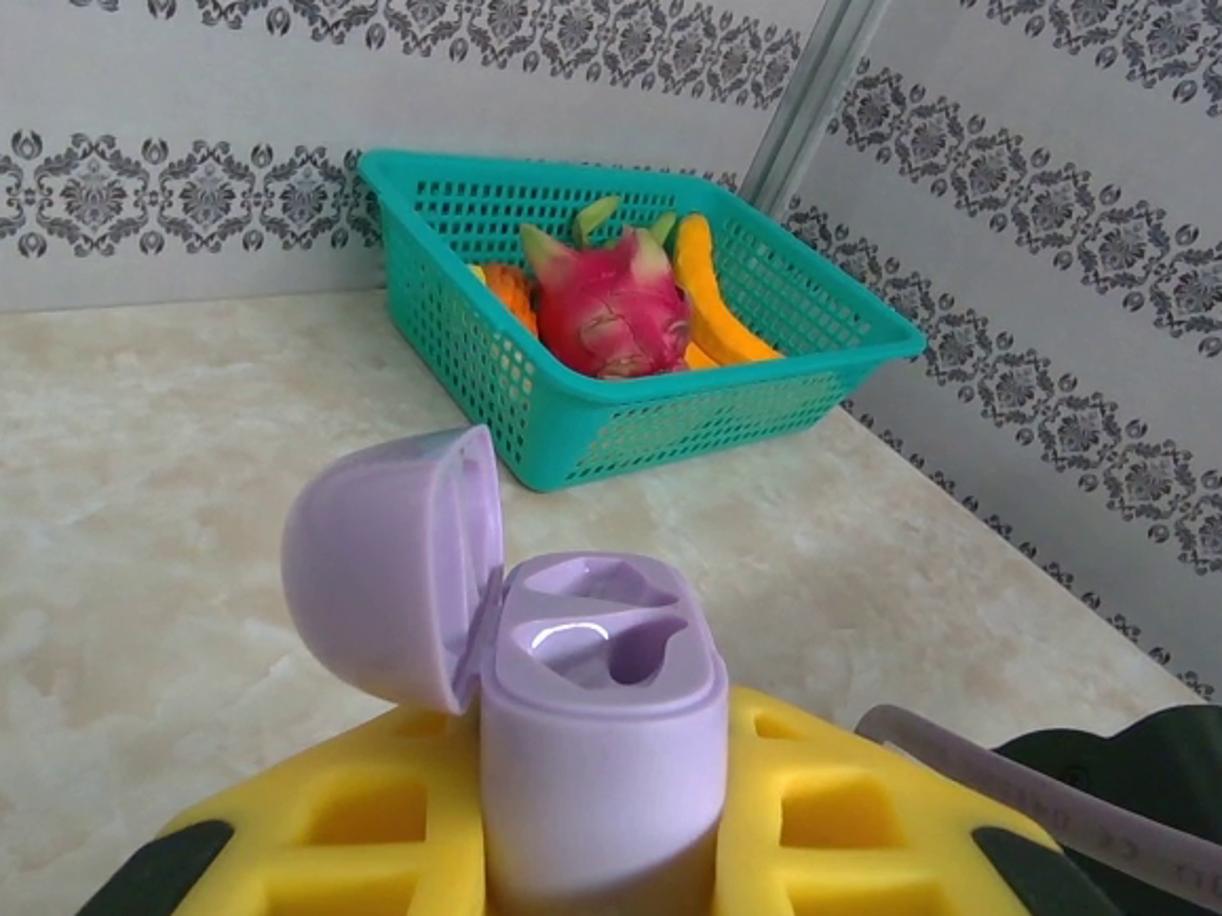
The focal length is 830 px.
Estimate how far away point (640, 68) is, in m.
0.633
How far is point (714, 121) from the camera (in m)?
0.726
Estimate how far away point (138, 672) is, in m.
0.322
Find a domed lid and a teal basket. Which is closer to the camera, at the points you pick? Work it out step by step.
Domed lid: at (393, 537), depth ≈ 6.5 cm
Teal basket: at (568, 427), depth ≈ 43.4 cm
Comparison: 6.5 < 43.4
Answer: domed lid
